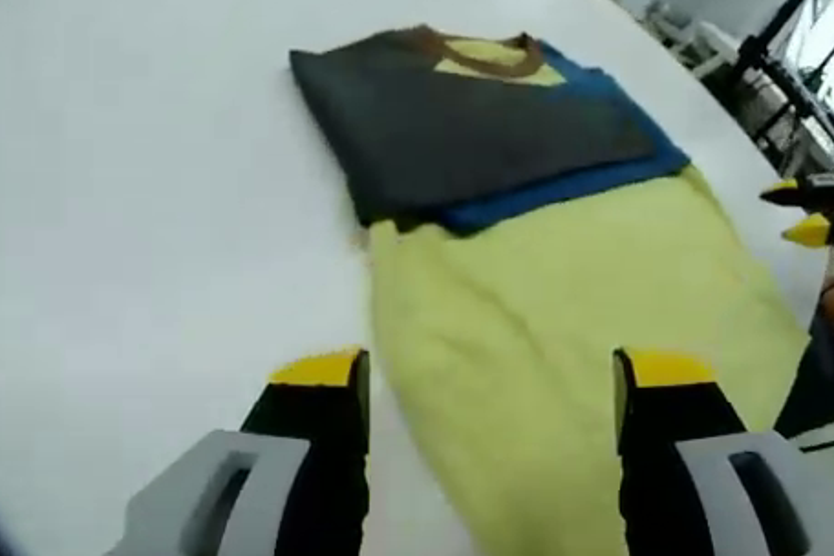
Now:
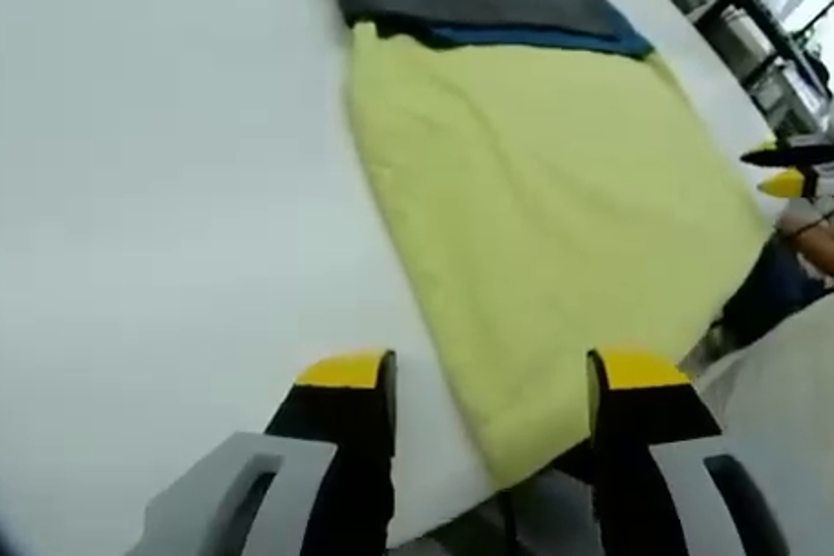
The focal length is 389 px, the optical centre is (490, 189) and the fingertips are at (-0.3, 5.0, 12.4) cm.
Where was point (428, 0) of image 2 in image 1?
[447, 169]
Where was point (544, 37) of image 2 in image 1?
[576, 183]
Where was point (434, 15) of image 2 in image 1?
[455, 192]
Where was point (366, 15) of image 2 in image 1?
[382, 212]
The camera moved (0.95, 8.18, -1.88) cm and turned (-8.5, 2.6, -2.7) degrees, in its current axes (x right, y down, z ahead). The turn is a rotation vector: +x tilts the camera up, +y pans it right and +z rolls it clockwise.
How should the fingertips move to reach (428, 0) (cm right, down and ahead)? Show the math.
Match in image 1: (447, 169)
Lens distortion: too large to triangulate
Estimated depth ≈ 24.6 cm
Right of the camera ≈ -4.3 cm
Down from the camera ≈ -13.1 cm
Offset = (right, down, depth) - fingertips = (-4.3, -13.1, 24.6) - (-0.3, 5.0, 12.4) = (-4.0, -18.1, 12.2) cm
Between the fingers? no
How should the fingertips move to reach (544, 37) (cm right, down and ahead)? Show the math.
Match in image 1: (576, 183)
Lens distortion: too large to triangulate
Estimated depth ≈ 30.0 cm
Right of the camera ≈ 4.4 cm
Down from the camera ≈ -12.4 cm
Offset = (right, down, depth) - fingertips = (4.4, -12.4, 30.0) - (-0.3, 5.0, 12.4) = (4.7, -17.4, 17.6) cm
Between the fingers? no
